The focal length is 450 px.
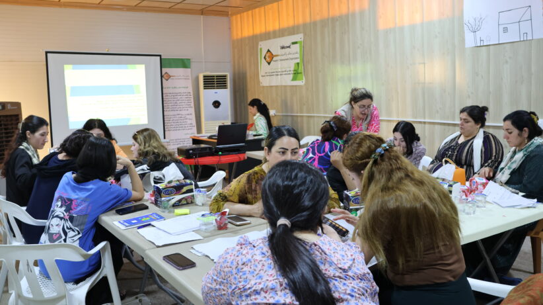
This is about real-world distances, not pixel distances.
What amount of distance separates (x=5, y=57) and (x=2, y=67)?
166 mm

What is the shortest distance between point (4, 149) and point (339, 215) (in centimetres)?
522

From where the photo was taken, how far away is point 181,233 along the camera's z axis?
7.93 ft

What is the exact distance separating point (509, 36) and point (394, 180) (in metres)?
3.73

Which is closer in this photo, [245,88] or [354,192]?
[354,192]

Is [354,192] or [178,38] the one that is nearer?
[354,192]

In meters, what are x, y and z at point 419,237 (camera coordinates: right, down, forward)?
(0.54, 0.31, 1.68)

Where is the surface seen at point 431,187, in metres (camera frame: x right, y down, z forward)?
(0.62, 0.14, 1.76)

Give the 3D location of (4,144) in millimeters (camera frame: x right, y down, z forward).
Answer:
(-3514, -105, 5988)

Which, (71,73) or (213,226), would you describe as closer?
(213,226)

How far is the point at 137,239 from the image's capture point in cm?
237

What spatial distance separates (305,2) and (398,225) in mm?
6424

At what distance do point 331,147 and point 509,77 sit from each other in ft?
7.95

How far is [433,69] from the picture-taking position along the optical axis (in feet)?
18.0

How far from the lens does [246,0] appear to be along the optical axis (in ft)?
26.7

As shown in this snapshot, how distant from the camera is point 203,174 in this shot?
8047mm

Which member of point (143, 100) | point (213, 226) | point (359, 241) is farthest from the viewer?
point (143, 100)

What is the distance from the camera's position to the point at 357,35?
655 cm

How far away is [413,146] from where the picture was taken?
4.29m

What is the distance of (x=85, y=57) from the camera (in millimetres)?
7852

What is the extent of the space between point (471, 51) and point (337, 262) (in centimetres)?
450

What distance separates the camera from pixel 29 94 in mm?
7773

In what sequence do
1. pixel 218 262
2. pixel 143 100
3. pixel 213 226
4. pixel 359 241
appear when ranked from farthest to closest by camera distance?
1. pixel 143 100
2. pixel 213 226
3. pixel 359 241
4. pixel 218 262
